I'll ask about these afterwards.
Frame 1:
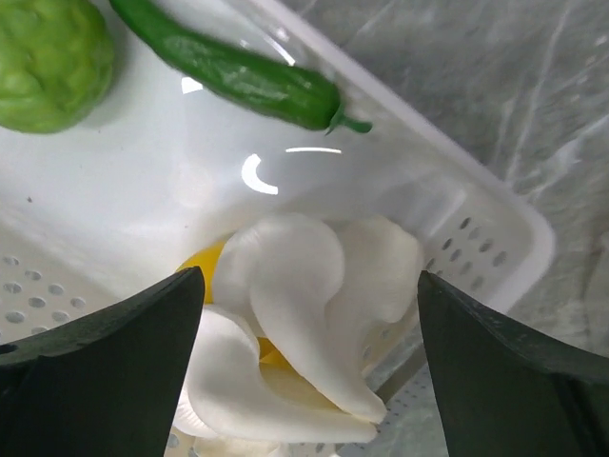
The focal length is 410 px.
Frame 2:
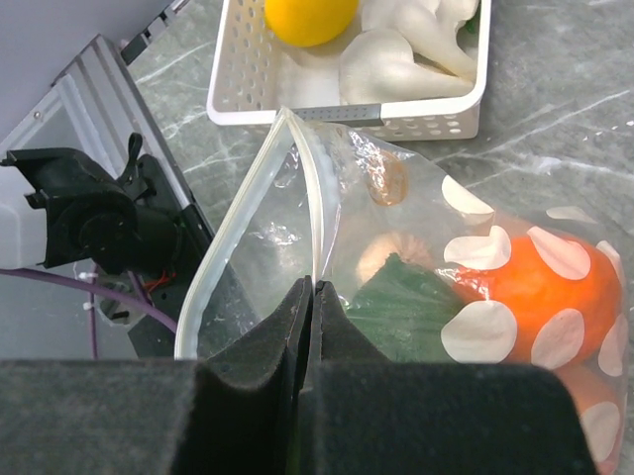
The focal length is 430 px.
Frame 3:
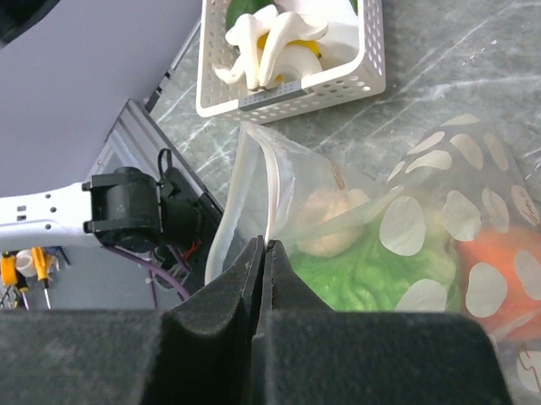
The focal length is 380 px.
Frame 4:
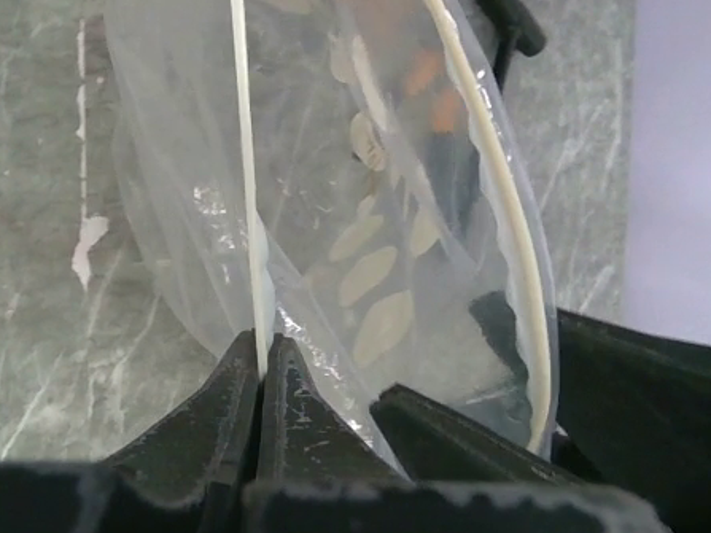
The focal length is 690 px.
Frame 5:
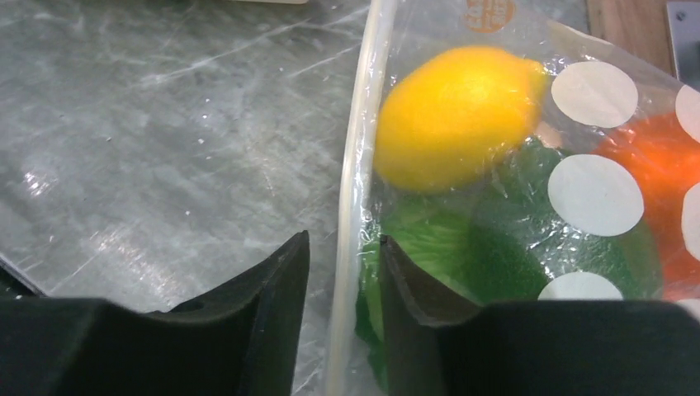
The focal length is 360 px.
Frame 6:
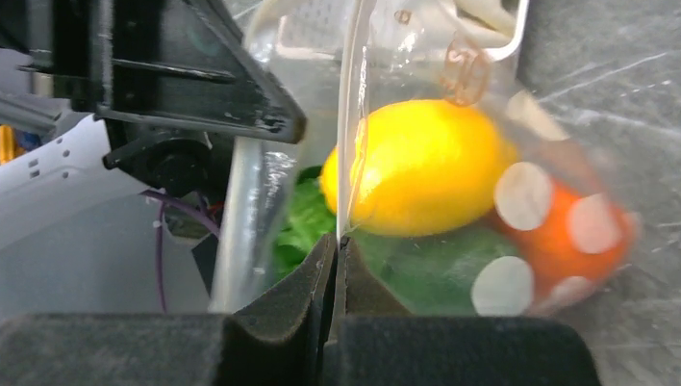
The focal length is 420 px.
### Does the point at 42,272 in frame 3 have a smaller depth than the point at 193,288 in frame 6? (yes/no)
no

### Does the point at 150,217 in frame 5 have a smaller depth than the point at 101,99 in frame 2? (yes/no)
yes

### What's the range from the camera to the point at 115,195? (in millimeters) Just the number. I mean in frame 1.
253

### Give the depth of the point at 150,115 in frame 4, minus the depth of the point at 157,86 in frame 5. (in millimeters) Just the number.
94

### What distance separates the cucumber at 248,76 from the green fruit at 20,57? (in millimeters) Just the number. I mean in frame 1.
92

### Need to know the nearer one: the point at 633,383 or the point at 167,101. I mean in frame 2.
point at 633,383

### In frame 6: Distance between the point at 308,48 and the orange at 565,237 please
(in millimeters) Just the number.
142

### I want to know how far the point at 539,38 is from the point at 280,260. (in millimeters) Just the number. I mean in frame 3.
346

